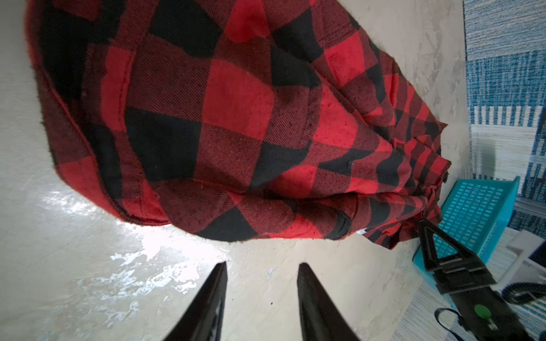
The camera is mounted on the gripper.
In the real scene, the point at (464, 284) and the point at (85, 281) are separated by 450 millimeters, point to point.
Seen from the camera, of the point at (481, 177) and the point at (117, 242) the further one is the point at (481, 177).
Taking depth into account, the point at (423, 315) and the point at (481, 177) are 500 millimeters apart.
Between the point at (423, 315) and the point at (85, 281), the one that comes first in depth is the point at (85, 281).
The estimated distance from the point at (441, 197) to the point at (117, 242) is 739 millimeters.
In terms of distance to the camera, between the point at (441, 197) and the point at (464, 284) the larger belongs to the point at (441, 197).
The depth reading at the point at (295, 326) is 318 millimeters.
